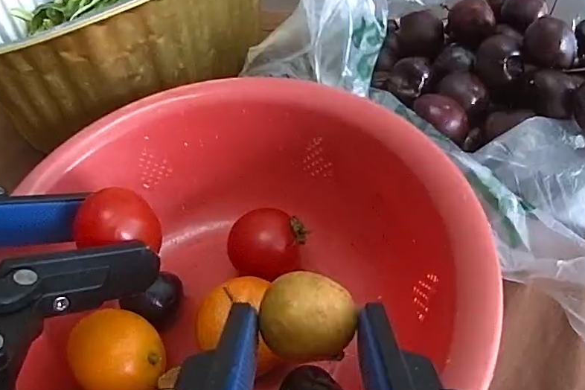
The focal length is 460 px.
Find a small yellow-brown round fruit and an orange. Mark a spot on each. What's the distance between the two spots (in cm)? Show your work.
Small yellow-brown round fruit: pixel (306, 315), depth ~ 11.8 cm
Orange: pixel (116, 352), depth ~ 14.8 cm
Gap in the image plane ~ 7.2 cm
Depth gap = 14.8 - 11.8 = 3.0 cm
Distance = sqrt(gap in the image plane**2 + depth gap**2) = sqrt(7.2**2 + 3.0**2) = 7.8 cm
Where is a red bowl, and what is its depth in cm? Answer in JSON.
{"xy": [393, 217], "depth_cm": 17.4}
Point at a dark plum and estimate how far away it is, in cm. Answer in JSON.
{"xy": [550, 46], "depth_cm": 19.6}
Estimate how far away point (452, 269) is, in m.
0.138
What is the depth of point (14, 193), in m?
0.173
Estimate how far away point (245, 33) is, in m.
0.273
